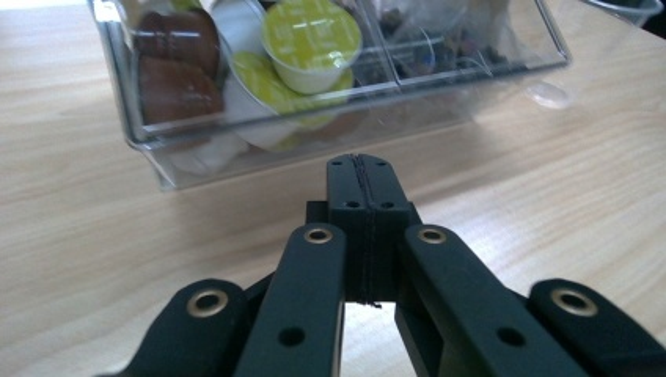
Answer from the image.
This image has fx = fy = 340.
Along the camera's viewing axis, the point at (550, 241) is twenty-two centimetres out.
Ranking the point at (219, 228) and the point at (93, 117) by depth, the farther comes out as the point at (93, 117).
Measured point to point, the point at (550, 241) and the point at (387, 283) are eighteen centimetres apart.
From where the picture was taken, the point at (357, 220) is about nine centimetres away.
Measured in 3D, the distance from the point at (388, 181) to the point at (597, 208) is twenty-three centimetres.
